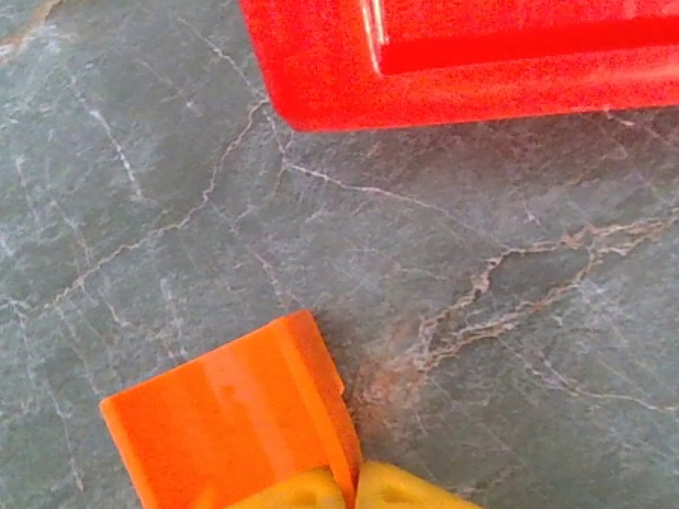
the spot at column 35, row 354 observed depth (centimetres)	11.8
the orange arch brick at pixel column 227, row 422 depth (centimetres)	9.2
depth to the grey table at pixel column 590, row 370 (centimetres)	9.4
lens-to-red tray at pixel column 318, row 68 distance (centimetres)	7.2
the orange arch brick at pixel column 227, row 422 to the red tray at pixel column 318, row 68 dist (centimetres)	5.5
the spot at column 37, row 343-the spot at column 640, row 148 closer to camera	spot at column 640, row 148
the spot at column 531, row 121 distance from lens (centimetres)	10.0
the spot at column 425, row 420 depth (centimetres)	10.0
